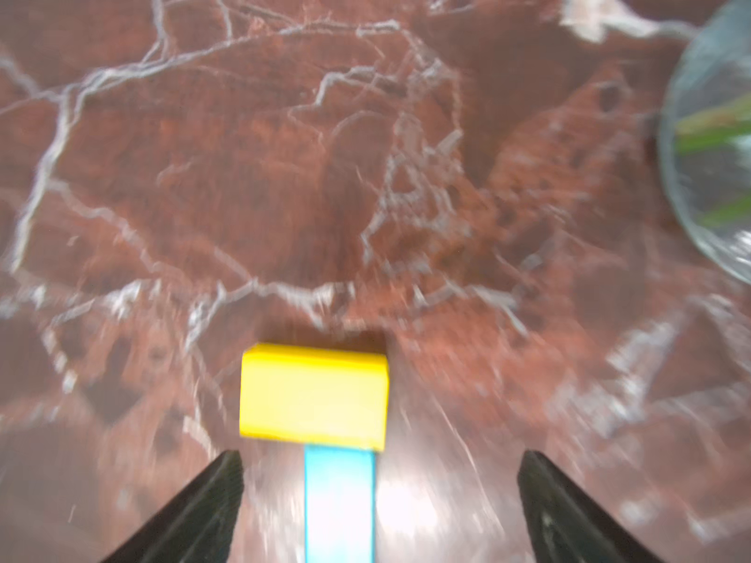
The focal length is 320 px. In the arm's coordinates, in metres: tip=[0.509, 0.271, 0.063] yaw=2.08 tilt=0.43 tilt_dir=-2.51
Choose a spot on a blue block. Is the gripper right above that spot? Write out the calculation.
Blue block: pixel (340, 477)
Spot straight below the gripper: (386, 413)
Gap right in the picture ≈ -0.020 m
Gap up in the picture ≈ -0.027 m
Picture right, in the arm's axes = (cos(yaw), sin(yaw)) = (cos(2.08), sin(2.08)) = (-0.487, 0.873)
Picture up, in the arm's axes = (-sin(yaw), cos(yaw)) = (-0.873, -0.487)
Move = gap right × picture right + gap up × picture up = -0.020 × (-0.487, 0.873) + (-0.027) × (-0.873, -0.487) = (0.033, -0.004) m
Goal = tip + move = (0.509, 0.271) + (0.033, -0.004) = (0.542, 0.267) m
Distance to move = √(0.033² + (-0.004)²) = 0.033 m
Lined up (within 0.02 m)? 0.033 ≥ 0.02, so no
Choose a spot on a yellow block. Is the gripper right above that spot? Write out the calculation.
Yellow block: pixel (312, 395)
Spot straight below the gripper: (386, 413)
Gap right in the picture ≈ -0.031 m
Gap up in the picture ≈ 0.007 m
Picture right, in the arm's axes = (cos(yaw), sin(yaw)) = (cos(2.08), sin(2.08)) = (-0.487, 0.873)
Picture up, in the arm's axes = (-sin(yaw), cos(yaw)) = (-0.873, -0.487)
Move = gap right × picture right + gap up × picture up = -0.031 × (-0.487, 0.873) + 0.007 × (-0.873, -0.487) = (0.009, -0.030) m
Goal = tip + move = (0.509, 0.271) + (0.009, -0.030) = (0.518, 0.241) m
Distance to move = √(0.009² + (-0.030)²) = 0.031 m
Lined up (within 0.02 m)? 0.031 ≥ 0.02, so no
